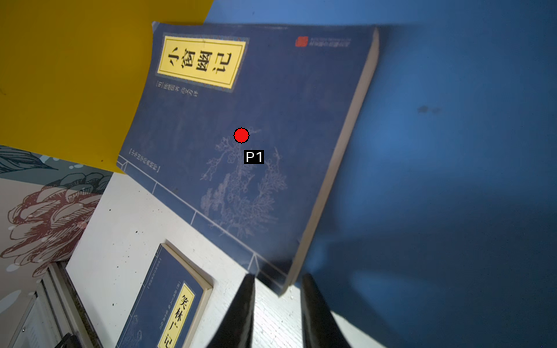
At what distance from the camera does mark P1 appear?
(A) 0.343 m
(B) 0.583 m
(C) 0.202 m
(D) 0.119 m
D
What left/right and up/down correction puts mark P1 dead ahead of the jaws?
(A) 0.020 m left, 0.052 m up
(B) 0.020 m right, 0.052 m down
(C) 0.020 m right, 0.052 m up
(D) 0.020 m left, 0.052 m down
A
